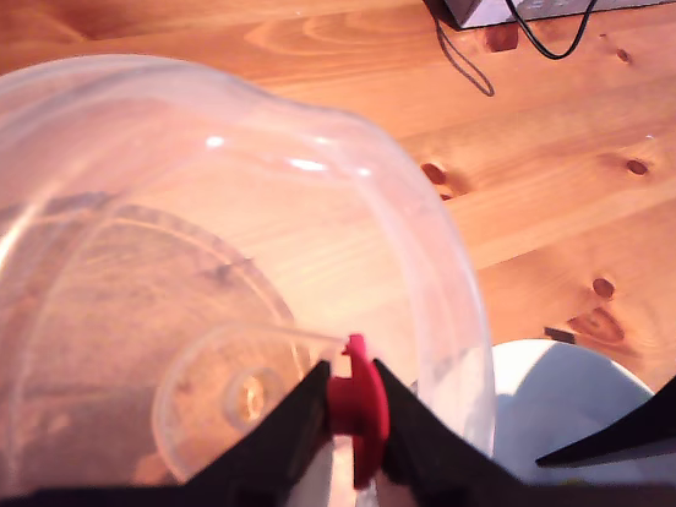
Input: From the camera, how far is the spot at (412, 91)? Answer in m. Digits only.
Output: 0.361
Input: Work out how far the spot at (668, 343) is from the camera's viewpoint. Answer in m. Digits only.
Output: 0.356
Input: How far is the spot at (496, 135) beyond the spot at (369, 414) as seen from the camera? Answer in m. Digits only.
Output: 0.264
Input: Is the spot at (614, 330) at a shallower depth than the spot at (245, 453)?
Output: No
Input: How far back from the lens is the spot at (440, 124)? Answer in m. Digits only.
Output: 0.359
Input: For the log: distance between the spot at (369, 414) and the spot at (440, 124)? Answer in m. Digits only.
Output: 0.283
